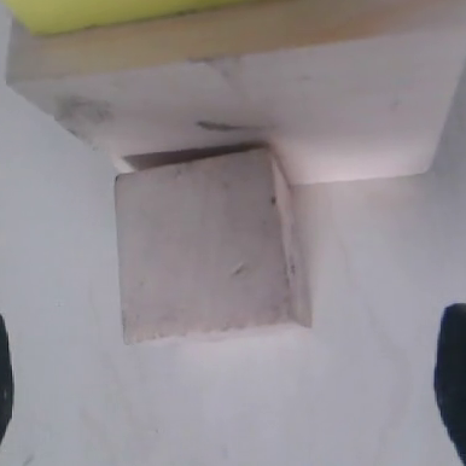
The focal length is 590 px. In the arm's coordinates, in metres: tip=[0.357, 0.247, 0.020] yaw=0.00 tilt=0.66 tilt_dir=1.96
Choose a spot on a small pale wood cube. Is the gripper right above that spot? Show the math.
Small pale wood cube: at (209, 249)
Spot straight below the gripper: (267, 349)
Offset right in the image ~ -0.006 m
Offset up in the image ~ 0.022 m
Image right, in the arm's axes = (cos(yaw), sin(yaw)) = (cos(0.00), sin(0.00)) = (1.000, 0.000)
Image up, in the arm's axes = (-sin(yaw), cos(yaw)) = (0.000, 1.000)
Move = offset right * image right + offset up * image up = -0.006 * (1.000, 0.000) + 0.022 * (0.000, 1.000) = (-0.006, 0.022) m
Goal = tip + move = (0.357, 0.247) + (-0.006, 0.022) = (0.351, 0.269) m
Length of the move = sqrt((-0.006)**2 + 0.022**2) = 0.023 m
Lined up (within 0.02 m)? 0.023 >= 0.02, so no
